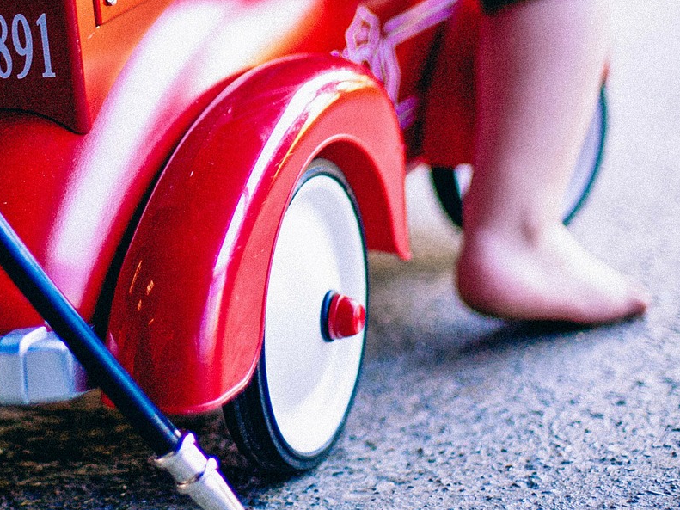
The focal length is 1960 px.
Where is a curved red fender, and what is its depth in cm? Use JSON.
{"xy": [241, 223], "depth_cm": 108.3}
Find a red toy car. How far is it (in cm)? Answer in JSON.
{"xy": [109, 170], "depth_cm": 111.0}
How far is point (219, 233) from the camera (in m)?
1.076
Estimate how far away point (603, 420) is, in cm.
123.8
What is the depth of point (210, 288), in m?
1.064
